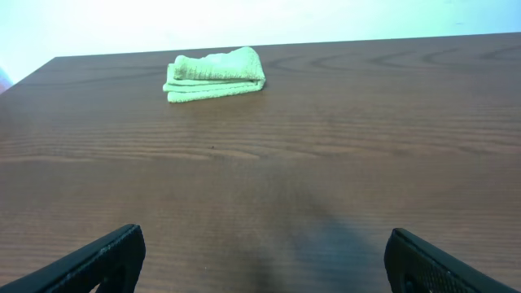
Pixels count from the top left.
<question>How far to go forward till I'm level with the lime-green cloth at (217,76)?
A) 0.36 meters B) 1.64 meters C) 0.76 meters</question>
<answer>A)</answer>
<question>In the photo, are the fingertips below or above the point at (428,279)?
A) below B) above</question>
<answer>B)</answer>
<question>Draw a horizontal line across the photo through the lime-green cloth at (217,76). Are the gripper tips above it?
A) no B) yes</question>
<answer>A)</answer>
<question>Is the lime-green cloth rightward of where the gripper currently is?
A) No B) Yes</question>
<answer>A)</answer>
